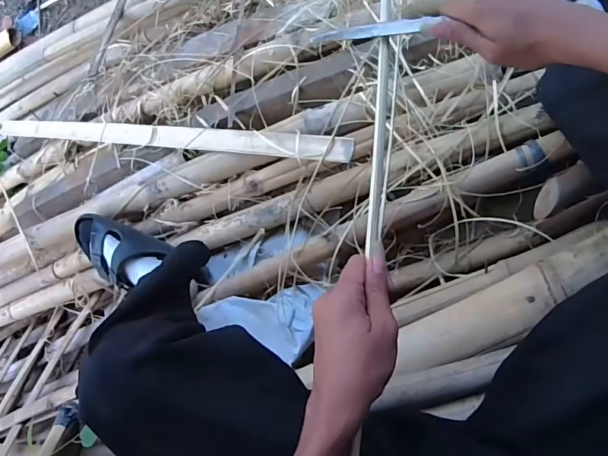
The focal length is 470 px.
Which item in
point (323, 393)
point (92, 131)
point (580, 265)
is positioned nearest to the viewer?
point (323, 393)

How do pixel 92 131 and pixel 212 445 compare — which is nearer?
pixel 212 445

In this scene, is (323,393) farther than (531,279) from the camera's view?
No

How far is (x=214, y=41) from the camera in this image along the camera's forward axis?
0.874 m

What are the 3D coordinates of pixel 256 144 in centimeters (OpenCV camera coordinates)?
(-7.6, -13.1, 72.4)

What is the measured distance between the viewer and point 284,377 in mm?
478

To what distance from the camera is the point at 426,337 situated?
0.548m

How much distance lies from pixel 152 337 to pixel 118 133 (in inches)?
24.23

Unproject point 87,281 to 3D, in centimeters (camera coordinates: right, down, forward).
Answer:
(-45.1, 11.2, 89.1)

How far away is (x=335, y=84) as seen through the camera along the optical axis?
0.711m

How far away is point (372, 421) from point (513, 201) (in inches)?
16.62

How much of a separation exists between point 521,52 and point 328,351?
289 millimetres

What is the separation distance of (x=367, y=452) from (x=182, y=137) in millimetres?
593

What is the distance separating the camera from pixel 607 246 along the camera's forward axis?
1.552 ft

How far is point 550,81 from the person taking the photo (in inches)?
21.38

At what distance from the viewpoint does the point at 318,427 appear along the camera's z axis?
0.336 m

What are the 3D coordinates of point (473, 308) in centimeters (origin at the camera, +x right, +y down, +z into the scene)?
(20.4, 9.9, 53.4)

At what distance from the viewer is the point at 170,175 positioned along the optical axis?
781 millimetres

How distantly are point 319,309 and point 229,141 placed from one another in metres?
0.451

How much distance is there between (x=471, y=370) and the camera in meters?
0.472

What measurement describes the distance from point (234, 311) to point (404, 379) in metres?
0.353

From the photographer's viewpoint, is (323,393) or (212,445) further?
(212,445)

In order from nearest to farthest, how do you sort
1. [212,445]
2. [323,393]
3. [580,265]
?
[323,393], [212,445], [580,265]
